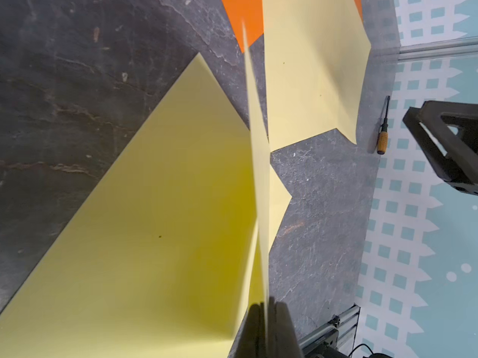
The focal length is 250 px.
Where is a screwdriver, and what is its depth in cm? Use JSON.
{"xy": [383, 125], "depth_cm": 66.8}
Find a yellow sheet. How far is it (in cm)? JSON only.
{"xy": [315, 38], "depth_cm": 31.8}
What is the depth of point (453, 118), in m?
0.238
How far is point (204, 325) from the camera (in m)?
0.220
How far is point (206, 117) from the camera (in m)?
0.195
